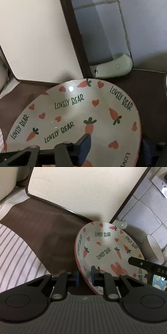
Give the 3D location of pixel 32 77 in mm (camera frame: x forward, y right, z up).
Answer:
(377, -129, 17)

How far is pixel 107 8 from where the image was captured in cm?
22.8

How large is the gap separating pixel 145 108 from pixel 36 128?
0.16m

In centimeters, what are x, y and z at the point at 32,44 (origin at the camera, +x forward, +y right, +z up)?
(29.9, -10.5, 8.0)

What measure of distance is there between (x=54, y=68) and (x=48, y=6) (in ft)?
0.40

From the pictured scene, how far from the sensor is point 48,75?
0.33 metres

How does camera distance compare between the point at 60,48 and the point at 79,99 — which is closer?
the point at 79,99

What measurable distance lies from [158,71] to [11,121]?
1.022ft

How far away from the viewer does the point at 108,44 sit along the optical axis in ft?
0.91

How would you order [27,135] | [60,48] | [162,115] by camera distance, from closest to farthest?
[162,115], [27,135], [60,48]

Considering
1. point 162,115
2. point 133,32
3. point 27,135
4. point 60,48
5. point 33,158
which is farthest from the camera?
point 60,48

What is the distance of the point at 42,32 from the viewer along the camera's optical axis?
0.862ft

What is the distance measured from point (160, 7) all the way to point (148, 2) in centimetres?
1.7

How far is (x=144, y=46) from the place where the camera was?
9.50 inches

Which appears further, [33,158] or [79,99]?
[79,99]

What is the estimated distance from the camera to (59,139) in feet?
0.65

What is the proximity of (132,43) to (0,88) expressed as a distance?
0.39 meters

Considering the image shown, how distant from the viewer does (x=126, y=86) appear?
24.4 centimetres

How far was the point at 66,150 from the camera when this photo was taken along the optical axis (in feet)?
0.29

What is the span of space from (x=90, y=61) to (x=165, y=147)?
0.816 feet

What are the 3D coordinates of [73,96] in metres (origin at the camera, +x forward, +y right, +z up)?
(0.229, -0.014, -0.019)

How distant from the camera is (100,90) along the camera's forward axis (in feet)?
0.69

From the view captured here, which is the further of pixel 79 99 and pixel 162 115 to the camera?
pixel 79 99
